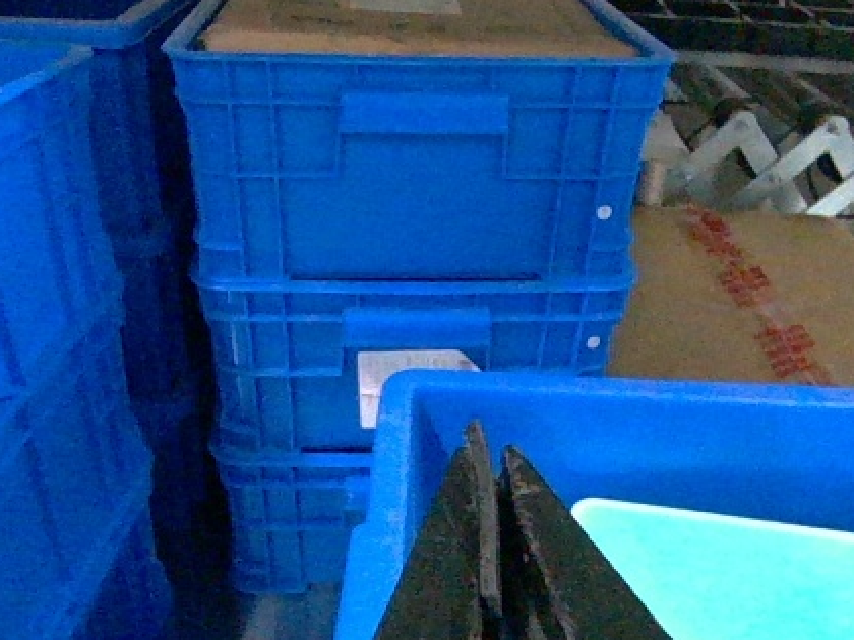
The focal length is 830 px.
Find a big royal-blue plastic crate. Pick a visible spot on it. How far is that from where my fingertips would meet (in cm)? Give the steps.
Where the fingertips would meet: pixel (485, 483), depth ≈ 10.0 cm
Big royal-blue plastic crate: pixel (338, 165), depth ≈ 53.3 cm
Forward = object depth - fingertip depth = 53.3 - 10.0 = 43.3 cm
Right of the fingertips ≈ -5.7 cm
Down from the fingertips ≈ -10.7 cm
Total distance = √(forward² + right² + down²) = √(43.3² + (-5.7)² + (-10.7)²) = 45.0 cm
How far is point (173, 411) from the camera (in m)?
0.677
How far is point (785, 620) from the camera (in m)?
0.468
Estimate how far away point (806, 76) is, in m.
1.123
